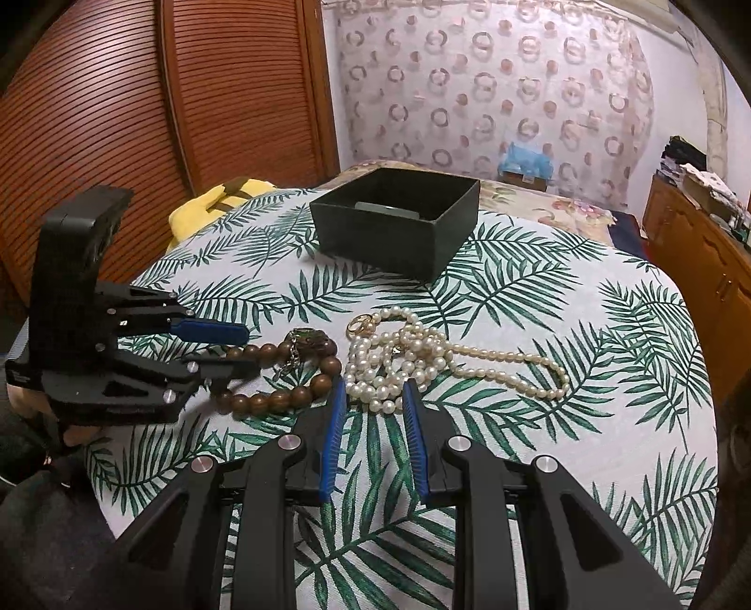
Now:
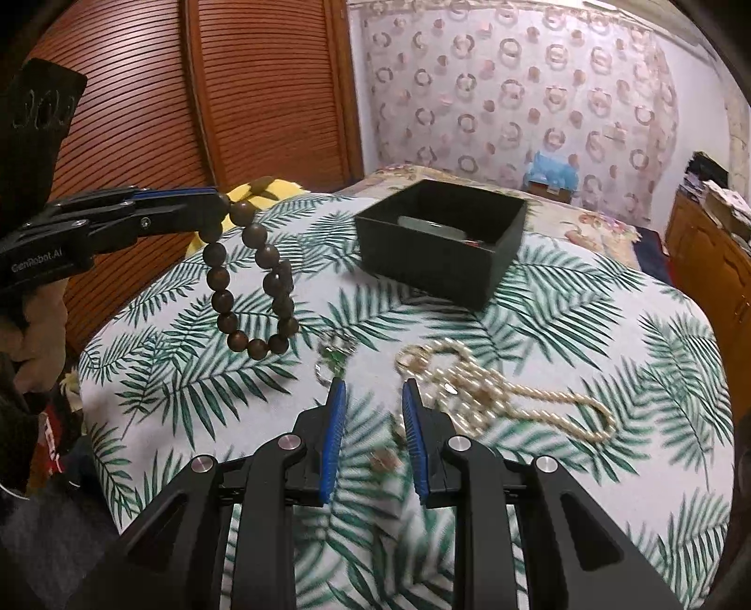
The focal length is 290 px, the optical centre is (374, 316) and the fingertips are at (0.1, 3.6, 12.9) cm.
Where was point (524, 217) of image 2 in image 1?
[479, 197]
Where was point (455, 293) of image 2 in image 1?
[406, 267]
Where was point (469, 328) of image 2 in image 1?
[418, 297]
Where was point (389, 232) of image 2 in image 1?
[341, 214]
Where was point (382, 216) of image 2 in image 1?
[338, 201]
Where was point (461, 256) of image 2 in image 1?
[407, 231]
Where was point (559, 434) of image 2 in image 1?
[509, 392]
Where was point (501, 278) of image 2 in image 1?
[455, 253]
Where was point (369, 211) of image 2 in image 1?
[326, 198]
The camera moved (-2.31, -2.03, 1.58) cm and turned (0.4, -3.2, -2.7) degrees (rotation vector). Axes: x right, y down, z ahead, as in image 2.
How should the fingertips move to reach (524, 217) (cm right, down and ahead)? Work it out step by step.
Match in image 1: (479, 197)
Lens distortion: too large to triangulate
Depth by eye ~ 23.8 cm
Right of the camera ~ 14.3 cm
Down from the camera ~ -9.5 cm
From the fingertips = (right, down, depth) - fingertips = (14.3, -9.5, 23.8) - (0.1, 3.6, 12.9) = (14.2, -13.1, 10.9) cm
Between the fingers? no
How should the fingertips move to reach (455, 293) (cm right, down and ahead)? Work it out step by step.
Match in image 1: (406, 267)
Lens distortion: too large to triangulate
Depth by eye ~ 22.4 cm
Right of the camera ~ 6.5 cm
Down from the camera ~ -1.9 cm
From the fingertips = (right, down, depth) - fingertips = (6.5, -1.9, 22.4) - (0.1, 3.6, 12.9) = (6.4, -5.5, 9.5) cm
Between the fingers? no
